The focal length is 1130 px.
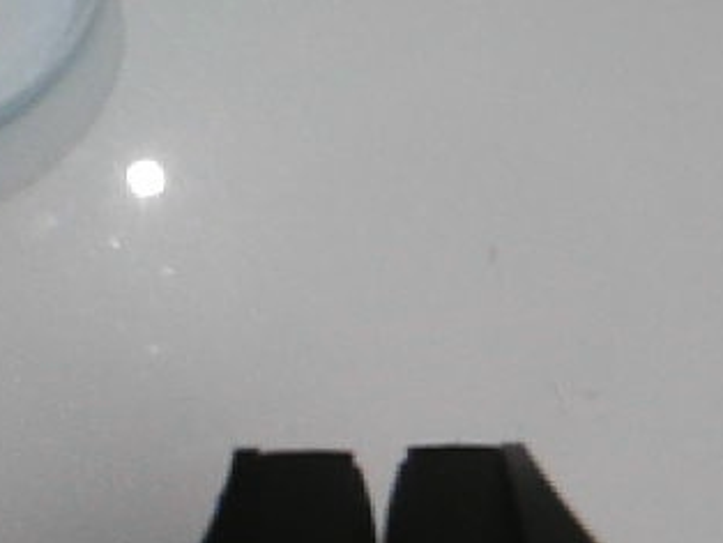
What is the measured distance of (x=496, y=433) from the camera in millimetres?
394

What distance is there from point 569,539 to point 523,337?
12.56 inches

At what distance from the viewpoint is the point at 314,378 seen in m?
0.40

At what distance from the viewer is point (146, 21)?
1.546ft

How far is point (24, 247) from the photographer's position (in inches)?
16.51

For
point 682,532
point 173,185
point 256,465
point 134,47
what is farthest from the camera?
point 134,47

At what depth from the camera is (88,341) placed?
0.40 metres

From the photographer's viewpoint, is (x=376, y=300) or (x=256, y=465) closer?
(x=256, y=465)

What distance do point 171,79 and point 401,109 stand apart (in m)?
0.09

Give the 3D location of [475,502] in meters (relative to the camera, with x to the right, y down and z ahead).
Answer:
(0.010, 0.021, 0.104)

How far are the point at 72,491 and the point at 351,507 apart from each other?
29.5cm

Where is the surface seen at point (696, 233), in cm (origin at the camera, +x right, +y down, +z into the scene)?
(12.9, -1.5, 43.6)

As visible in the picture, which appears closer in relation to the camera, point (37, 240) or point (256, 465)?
point (256, 465)

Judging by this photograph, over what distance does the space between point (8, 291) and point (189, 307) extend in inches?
2.58

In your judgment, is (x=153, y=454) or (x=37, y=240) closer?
(x=153, y=454)

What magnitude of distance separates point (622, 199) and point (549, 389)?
0.288 ft

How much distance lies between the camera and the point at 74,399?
39.3 centimetres

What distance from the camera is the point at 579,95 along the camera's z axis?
1.522ft

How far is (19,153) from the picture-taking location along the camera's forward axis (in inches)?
17.24

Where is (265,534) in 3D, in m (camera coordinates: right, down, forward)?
(-0.008, 0.022, 0.098)

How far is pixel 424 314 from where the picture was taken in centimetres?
41.4

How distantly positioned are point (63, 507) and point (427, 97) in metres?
0.21

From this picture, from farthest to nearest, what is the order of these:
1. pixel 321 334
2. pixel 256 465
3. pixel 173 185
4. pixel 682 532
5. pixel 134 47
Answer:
pixel 134 47, pixel 173 185, pixel 321 334, pixel 682 532, pixel 256 465
